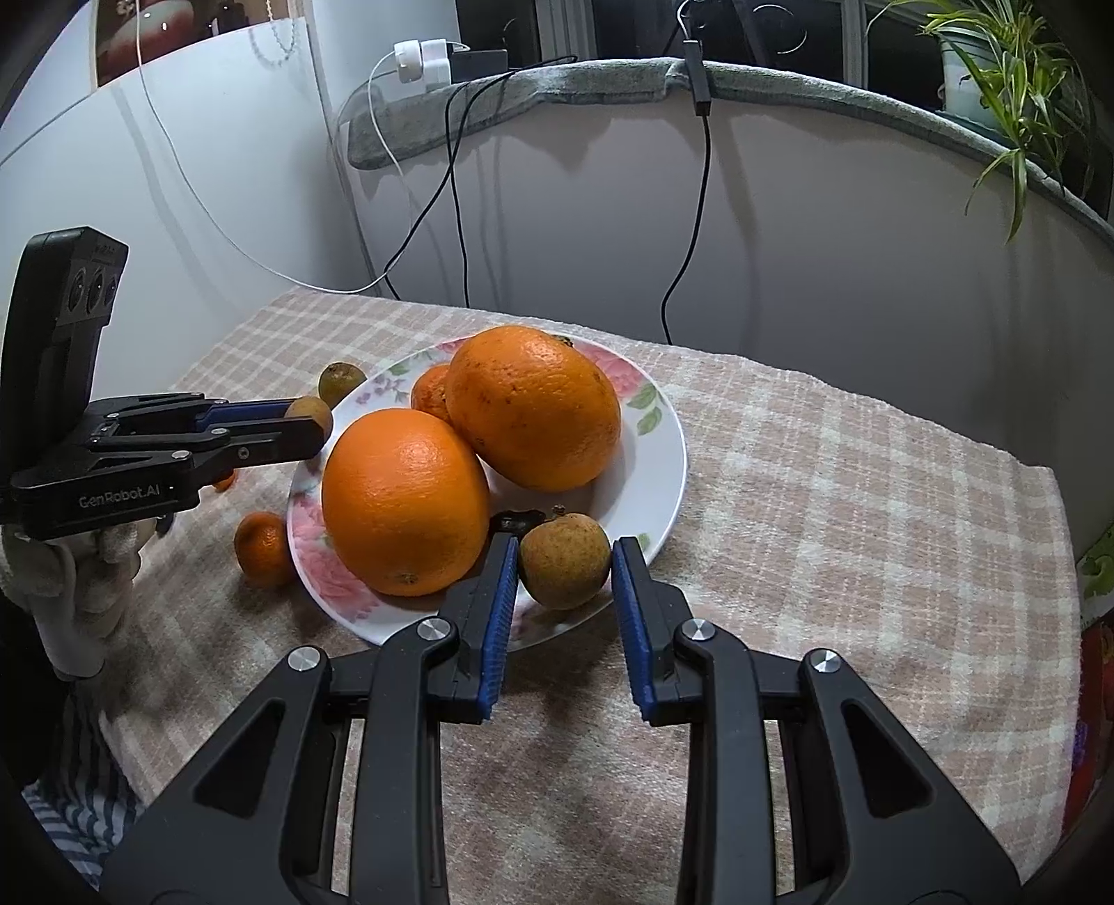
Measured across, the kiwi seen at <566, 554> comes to 27mm.
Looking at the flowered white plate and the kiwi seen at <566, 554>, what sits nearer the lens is the kiwi.
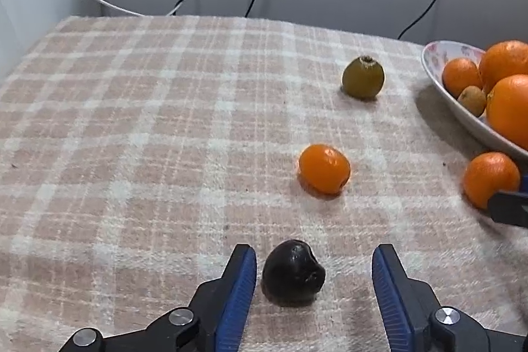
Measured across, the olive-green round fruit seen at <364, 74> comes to 31mm.
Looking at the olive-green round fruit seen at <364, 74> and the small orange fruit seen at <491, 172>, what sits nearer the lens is the small orange fruit.
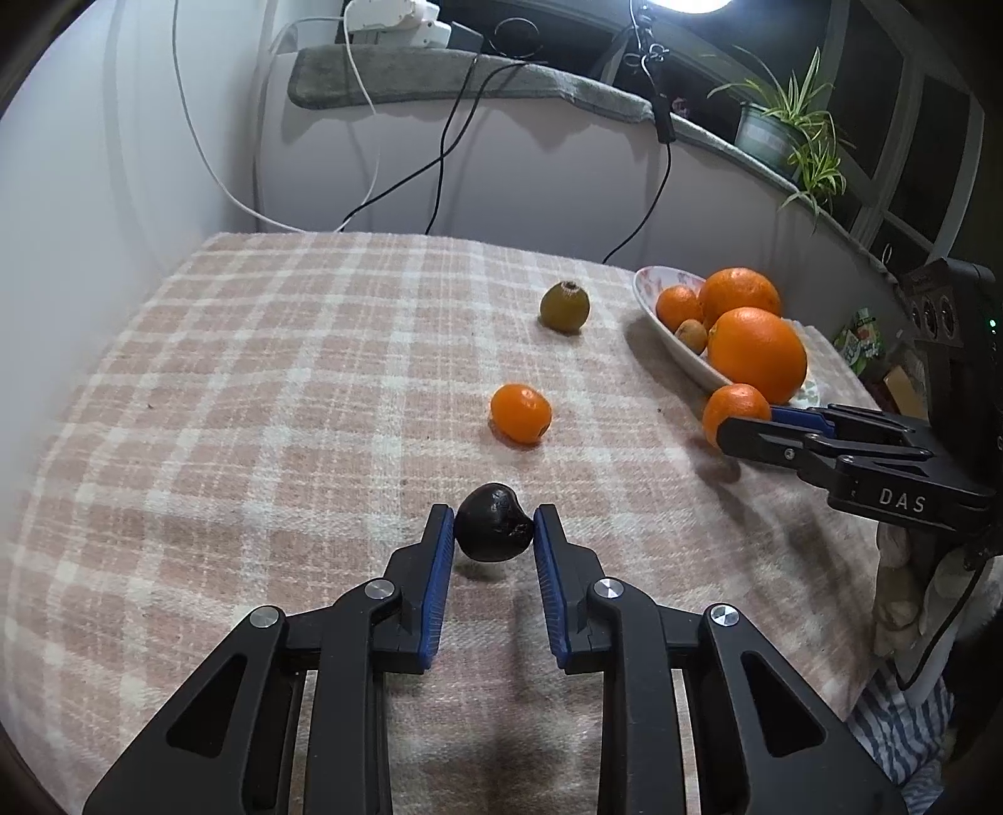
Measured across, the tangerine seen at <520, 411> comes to 28mm.
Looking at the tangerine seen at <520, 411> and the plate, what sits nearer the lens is the tangerine.
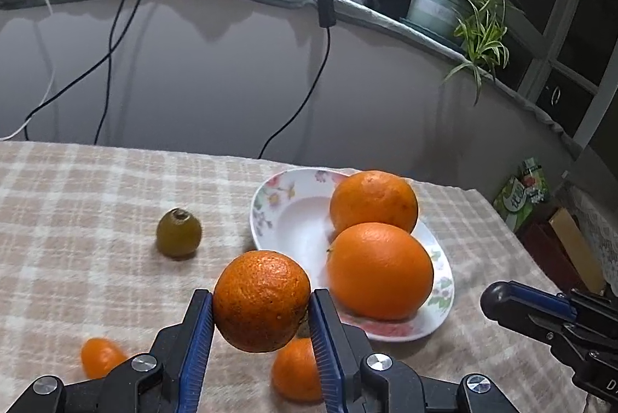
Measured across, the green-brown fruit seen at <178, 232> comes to 31mm.
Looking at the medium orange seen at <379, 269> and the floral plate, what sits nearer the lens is the medium orange.
